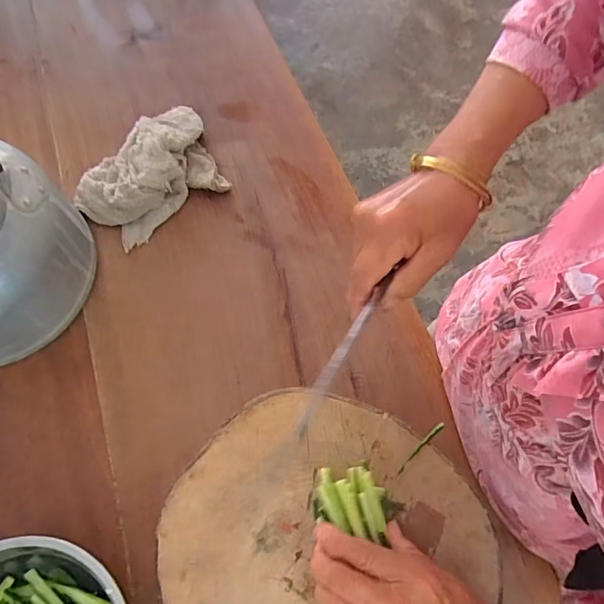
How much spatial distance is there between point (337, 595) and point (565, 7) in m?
0.407

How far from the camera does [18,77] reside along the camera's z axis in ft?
2.239

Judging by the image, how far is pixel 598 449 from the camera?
230 mm

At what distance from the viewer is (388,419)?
0.402 metres

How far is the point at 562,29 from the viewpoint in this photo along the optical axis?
278 mm

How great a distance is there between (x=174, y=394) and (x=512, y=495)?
1.137ft

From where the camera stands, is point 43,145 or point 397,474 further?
point 43,145

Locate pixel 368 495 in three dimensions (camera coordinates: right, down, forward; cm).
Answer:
(5.3, 15.3, 36.0)

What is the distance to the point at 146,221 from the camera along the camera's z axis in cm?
57.8

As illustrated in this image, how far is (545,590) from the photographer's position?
43.9cm

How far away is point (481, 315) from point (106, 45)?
697mm

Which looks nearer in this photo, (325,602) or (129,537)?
(325,602)

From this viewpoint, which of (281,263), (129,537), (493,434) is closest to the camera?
(493,434)

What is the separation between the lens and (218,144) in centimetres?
64.0

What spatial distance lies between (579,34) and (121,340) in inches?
19.45

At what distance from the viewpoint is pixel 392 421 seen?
0.402m

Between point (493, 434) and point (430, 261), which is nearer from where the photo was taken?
point (430, 261)

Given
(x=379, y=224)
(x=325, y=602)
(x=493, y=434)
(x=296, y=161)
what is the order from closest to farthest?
(x=379, y=224) → (x=325, y=602) → (x=493, y=434) → (x=296, y=161)

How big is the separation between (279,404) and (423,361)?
0.656 feet

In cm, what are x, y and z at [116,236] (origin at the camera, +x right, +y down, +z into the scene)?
(-23.4, -8.2, 57.4)

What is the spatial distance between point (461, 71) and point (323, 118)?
1.851 feet

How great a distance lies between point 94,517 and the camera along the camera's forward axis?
1.476ft

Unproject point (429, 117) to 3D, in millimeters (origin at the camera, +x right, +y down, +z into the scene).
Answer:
(435, -629, 1555)
